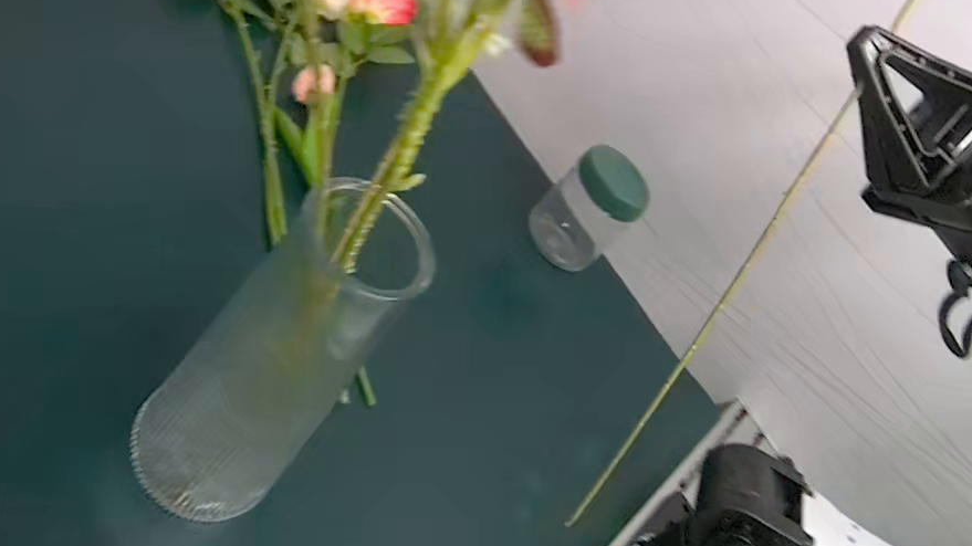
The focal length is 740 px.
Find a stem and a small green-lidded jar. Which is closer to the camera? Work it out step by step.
Stem: at (727, 293), depth ~ 83.6 cm
Small green-lidded jar: at (593, 201), depth ~ 75.0 cm
Compare the depths: 75.0 < 83.6
Closer to the camera: small green-lidded jar
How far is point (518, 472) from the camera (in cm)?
58.3
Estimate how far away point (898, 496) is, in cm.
78.3
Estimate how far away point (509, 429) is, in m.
0.604
